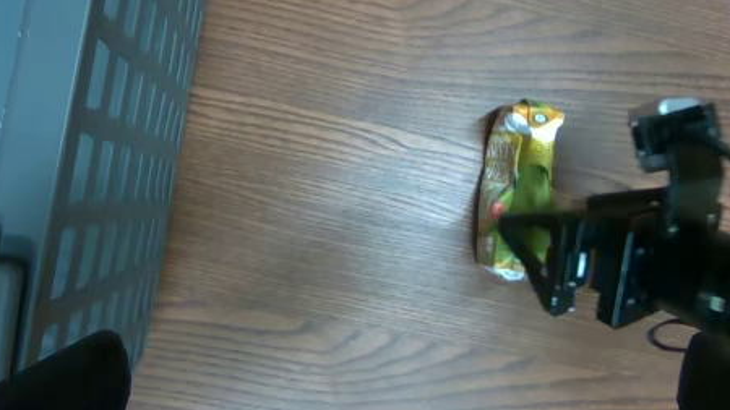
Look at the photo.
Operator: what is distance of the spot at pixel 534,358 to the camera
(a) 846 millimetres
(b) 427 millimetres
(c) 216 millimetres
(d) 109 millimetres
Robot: b
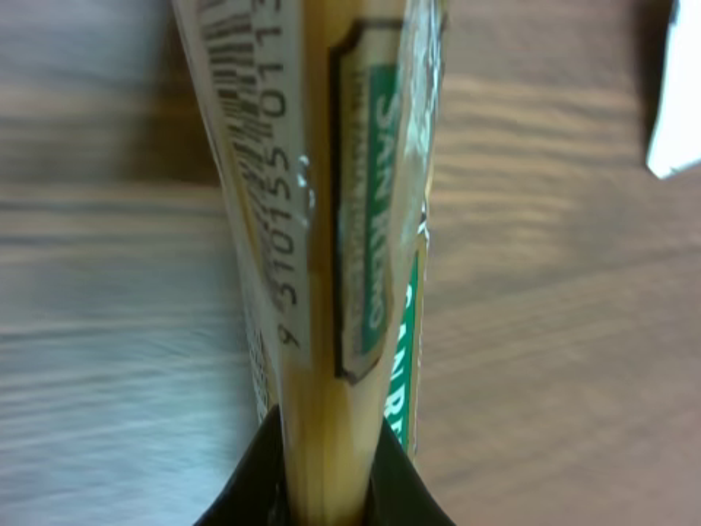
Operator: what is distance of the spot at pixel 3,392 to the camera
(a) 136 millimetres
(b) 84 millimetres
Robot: a
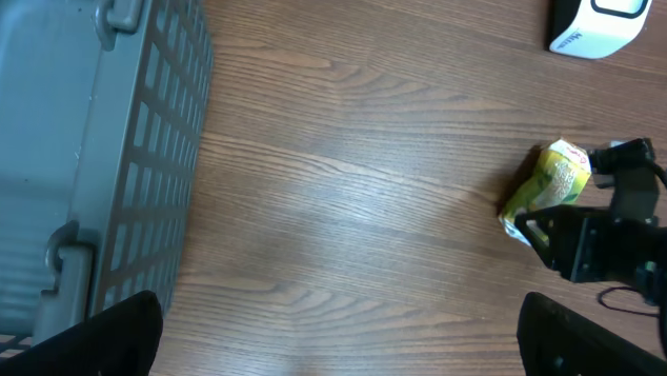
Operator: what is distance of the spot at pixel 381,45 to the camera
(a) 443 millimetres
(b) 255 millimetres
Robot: a
